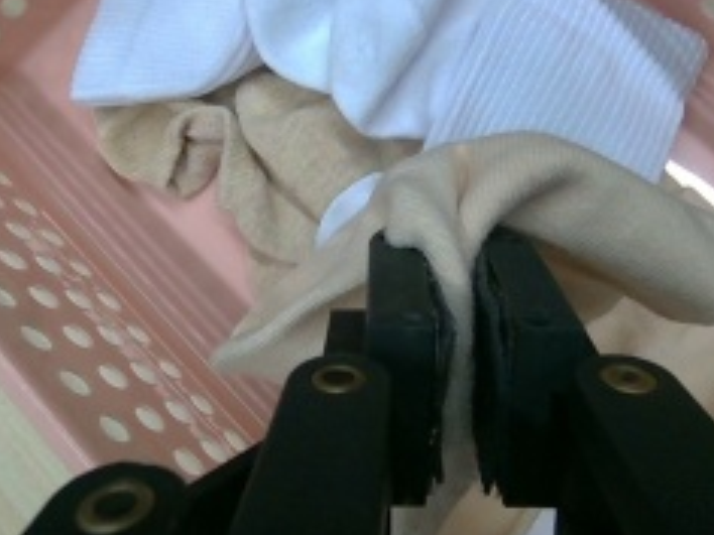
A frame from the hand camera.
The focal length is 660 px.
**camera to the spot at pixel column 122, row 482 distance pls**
6.1 cm

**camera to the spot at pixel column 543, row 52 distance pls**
19.3 cm

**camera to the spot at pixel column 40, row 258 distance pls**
20.1 cm

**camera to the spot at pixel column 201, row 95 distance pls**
21.9 cm

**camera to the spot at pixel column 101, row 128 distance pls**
23.0 cm

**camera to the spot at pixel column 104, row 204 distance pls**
23.5 cm

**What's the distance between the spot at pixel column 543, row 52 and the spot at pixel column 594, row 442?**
15.5 cm

